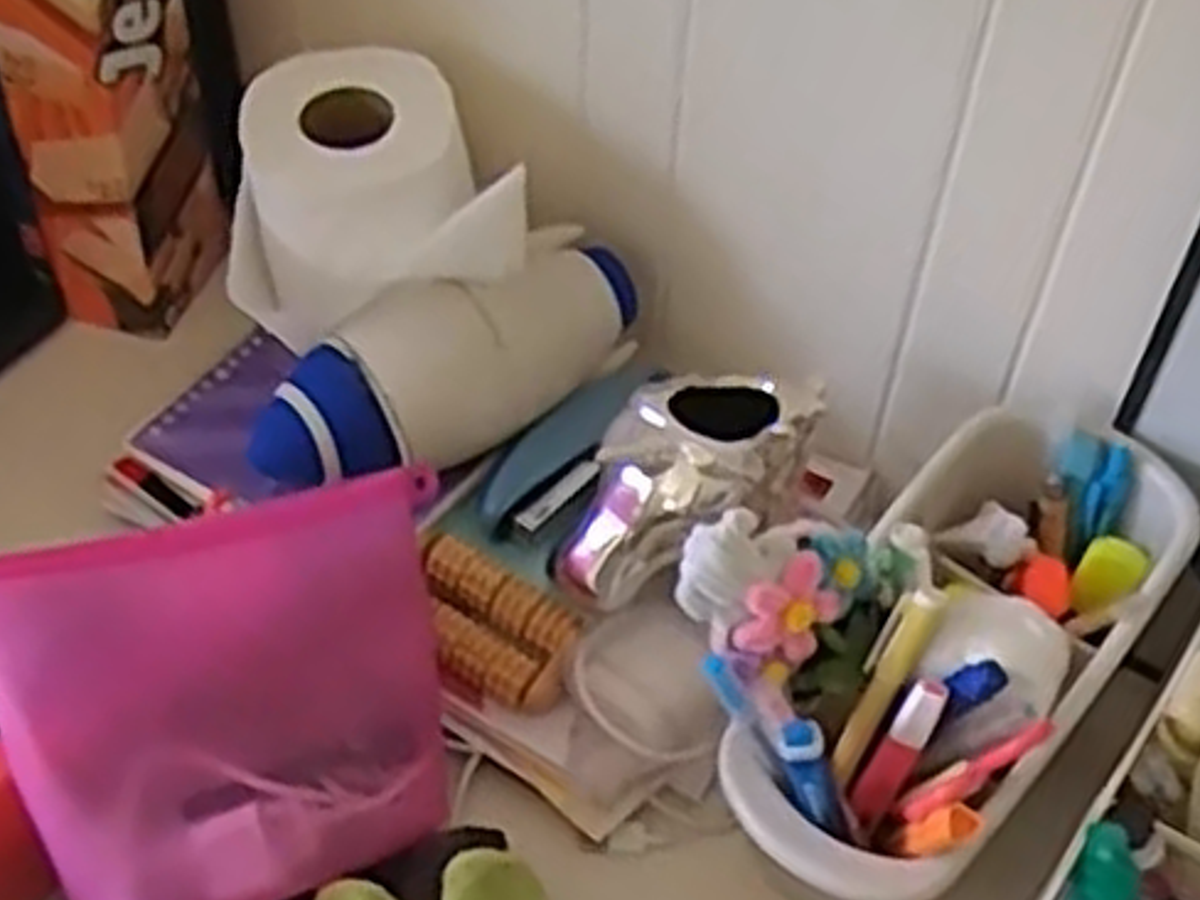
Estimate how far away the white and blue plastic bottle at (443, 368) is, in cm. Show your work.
Edge pixels: (255, 421), (633, 324)
Physical size ~ 18.1 cm
Apparent size = sqrt((633 - 255)**2 + (421 - 324)**2) = 390 px
Focal length ~ 1550 px
Depth = focal length * physical size / apparent size = 1550 * 18.1 / 390 = 71.9 cm
